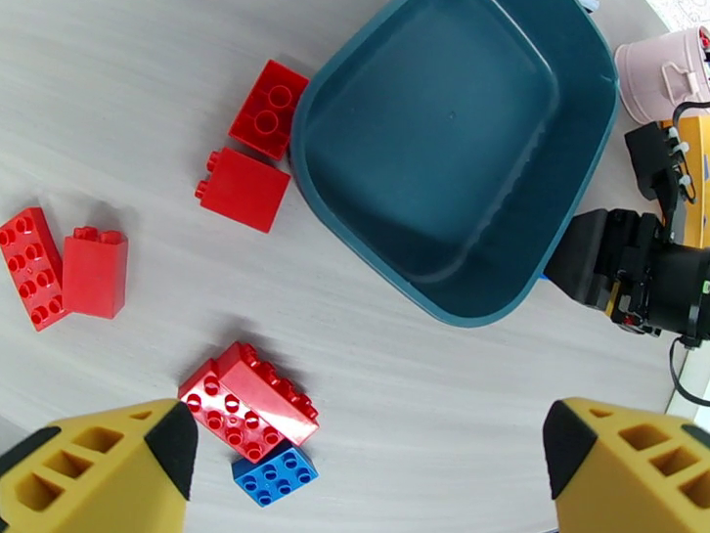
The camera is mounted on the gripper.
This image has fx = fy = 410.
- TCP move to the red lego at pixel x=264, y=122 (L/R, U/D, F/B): Left 0.051 m, up 0.042 m and forward 0.158 m.
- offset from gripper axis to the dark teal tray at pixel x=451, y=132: Right 0.064 m and up 0.023 m.
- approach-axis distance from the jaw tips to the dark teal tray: 0.217 m.
